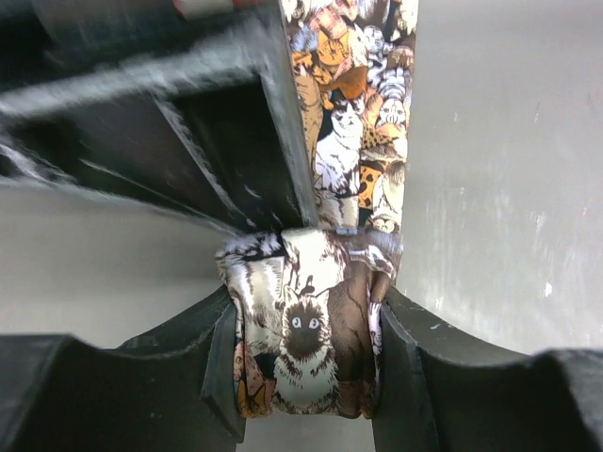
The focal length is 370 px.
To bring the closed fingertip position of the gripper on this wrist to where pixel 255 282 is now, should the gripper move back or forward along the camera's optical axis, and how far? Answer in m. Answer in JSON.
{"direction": "back", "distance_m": 0.042}

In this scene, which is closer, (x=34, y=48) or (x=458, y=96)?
(x=34, y=48)

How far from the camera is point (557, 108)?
16.2cm

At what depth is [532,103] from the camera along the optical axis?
0.534 ft

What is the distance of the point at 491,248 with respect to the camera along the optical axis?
0.497ft

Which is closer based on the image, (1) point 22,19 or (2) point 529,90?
(1) point 22,19

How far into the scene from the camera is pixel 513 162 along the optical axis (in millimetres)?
158

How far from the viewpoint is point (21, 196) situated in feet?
0.541

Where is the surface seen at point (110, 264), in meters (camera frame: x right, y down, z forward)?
(-0.084, 0.016, 0.157)

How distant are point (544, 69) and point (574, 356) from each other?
0.178 metres

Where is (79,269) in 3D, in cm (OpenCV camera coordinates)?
(-9.8, 1.9, 15.7)

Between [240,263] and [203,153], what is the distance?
0.036 metres

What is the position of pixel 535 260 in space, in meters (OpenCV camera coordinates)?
(0.094, 0.014, 0.150)

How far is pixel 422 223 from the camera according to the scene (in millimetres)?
155

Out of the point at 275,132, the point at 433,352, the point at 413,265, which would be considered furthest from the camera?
the point at 413,265

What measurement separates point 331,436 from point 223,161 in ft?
0.369

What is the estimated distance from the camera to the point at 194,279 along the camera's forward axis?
15.4cm

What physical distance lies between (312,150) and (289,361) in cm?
6.5

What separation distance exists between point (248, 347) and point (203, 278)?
6.1 centimetres

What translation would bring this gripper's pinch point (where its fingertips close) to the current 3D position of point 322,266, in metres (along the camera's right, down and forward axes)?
(0.004, -0.008, -0.041)

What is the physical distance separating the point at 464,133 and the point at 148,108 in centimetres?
13.4

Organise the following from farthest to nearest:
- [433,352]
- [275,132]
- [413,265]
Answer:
[413,265] → [275,132] → [433,352]

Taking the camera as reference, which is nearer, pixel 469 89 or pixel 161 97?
pixel 161 97

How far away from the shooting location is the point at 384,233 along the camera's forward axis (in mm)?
118

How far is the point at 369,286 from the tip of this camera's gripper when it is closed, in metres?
0.044

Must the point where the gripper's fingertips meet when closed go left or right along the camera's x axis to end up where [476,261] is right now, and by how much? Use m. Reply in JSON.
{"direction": "right", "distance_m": 0.069}

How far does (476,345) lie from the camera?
71 mm
